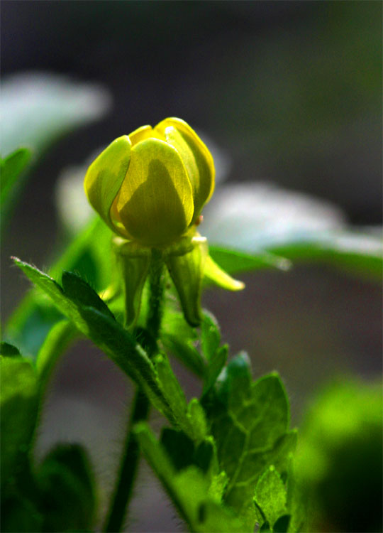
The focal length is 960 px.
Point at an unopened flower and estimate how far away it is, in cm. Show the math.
Pixel: (158, 209)
Opposite edges: (142, 126), (189, 322)
Apparent size = √((189 − 142)² + (322 − 126)²) = 202 px
Actual size ≈ 1.8 cm
Distance = focal length × actual size / apparent size = 960 × 1.8 / 202 = 8.6 cm
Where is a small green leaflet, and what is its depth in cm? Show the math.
Pixel: (101, 329)
Opposite edges: (15, 258), (170, 417)
Apparent size = √((170 − 15)² + (417 − 258)²) = 222 px
Actual size ≈ 1.8 cm
Distance = focal length × actual size / apparent size = 960 × 1.8 / 222 = 7.8 cm
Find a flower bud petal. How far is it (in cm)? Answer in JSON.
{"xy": [154, 195], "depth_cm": 8.2}
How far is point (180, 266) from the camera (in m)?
0.09
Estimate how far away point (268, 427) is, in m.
0.09
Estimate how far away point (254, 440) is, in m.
0.09
